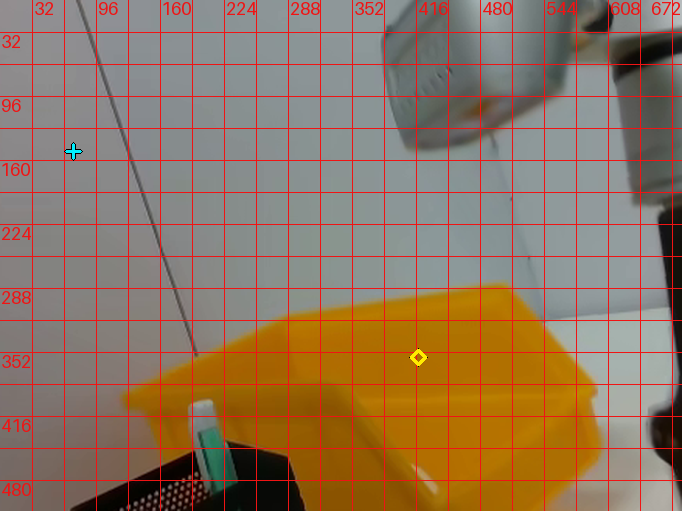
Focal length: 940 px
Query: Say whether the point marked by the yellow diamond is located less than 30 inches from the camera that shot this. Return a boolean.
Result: true
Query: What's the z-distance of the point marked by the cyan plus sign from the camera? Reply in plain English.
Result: I'd say 24.0 inches.
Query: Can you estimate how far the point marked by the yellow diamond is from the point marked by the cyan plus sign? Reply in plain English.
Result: roughly 10.2 inches
